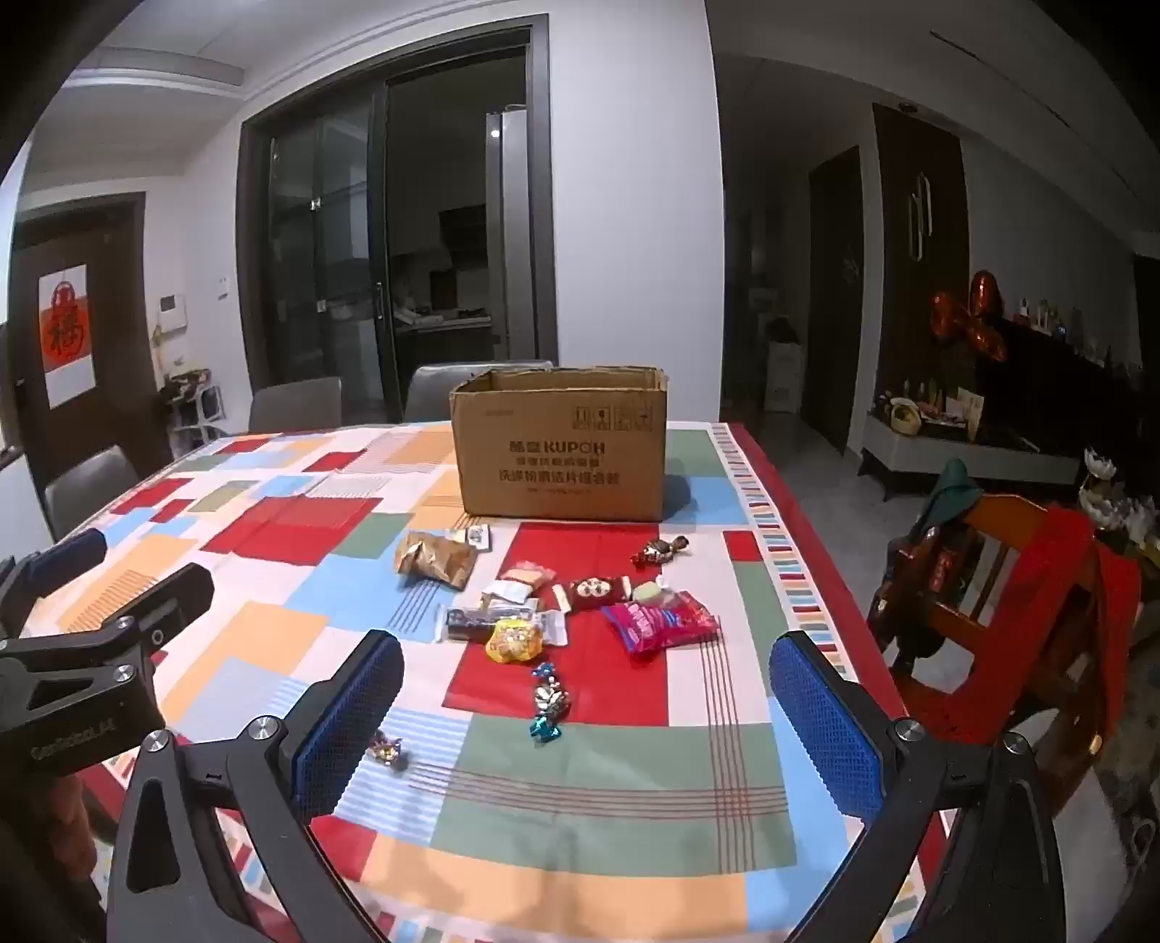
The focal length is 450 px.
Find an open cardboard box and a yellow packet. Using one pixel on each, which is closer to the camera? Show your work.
Open cardboard box: pixel (558, 450), depth ≈ 47.6 cm
Yellow packet: pixel (515, 639), depth ≈ 32.2 cm
Comparison: 32.2 < 47.6
Closer: yellow packet
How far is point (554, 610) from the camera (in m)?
0.360
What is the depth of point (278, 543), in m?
0.480
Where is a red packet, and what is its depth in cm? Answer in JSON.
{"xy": [597, 592], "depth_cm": 37.4}
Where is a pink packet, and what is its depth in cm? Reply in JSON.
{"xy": [656, 623], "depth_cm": 32.7}
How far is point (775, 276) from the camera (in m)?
3.281
